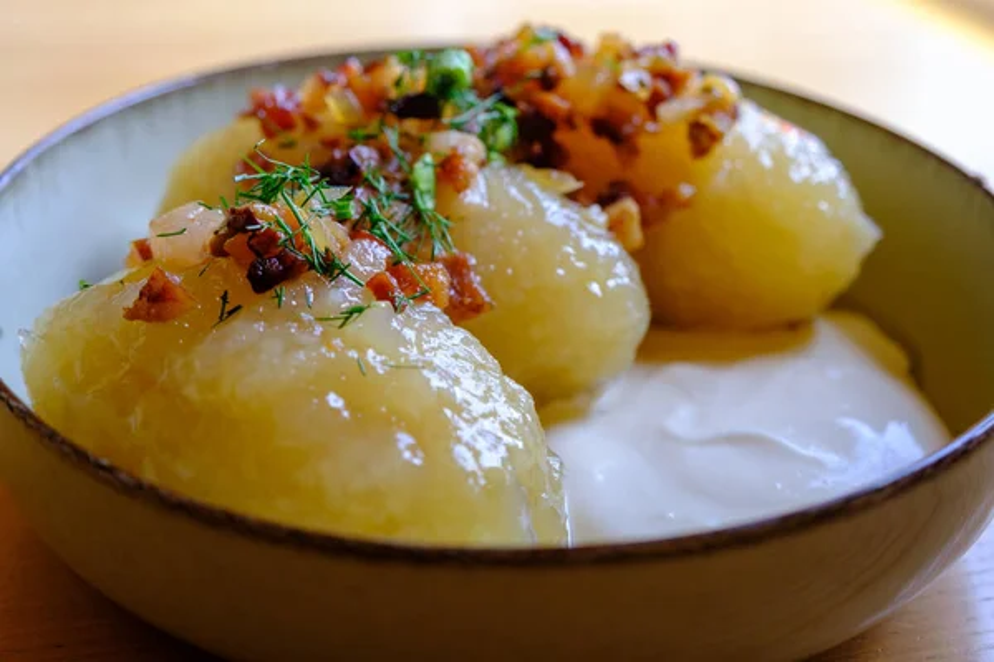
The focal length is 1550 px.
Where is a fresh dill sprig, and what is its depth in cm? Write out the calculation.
Pixel: (289, 194)
Edges: (255, 144), (357, 283)
Apparent size = √((357 - 255)² + (283 - 144)²) = 172 px
True size ≈ 2.9 cm
Distance from the camera = focal length × true size / apparent size = 1550 × 2.9 / 172 = 26.1 cm
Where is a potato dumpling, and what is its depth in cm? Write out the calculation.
Pixel: (303, 409)
Edges: (30, 340), (557, 474)
Apparent size = √((557 - 30)² + (474 - 340)²) = 544 px
True size ≈ 8.2 cm
Distance from the camera = focal length × true size / apparent size = 1550 × 8.2 / 544 = 23.4 cm
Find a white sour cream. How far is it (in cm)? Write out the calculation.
Pixel: (738, 427)
Edges: (565, 470), (913, 388)
Apparent size = √((913 - 565)² + (470 - 388)²) = 358 px
True size ≈ 6.7 cm
Distance from the camera = focal length × true size / apparent size = 1550 × 6.7 / 358 = 29.0 cm
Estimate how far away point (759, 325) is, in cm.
32.7
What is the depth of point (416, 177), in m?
0.283
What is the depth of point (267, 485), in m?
0.225
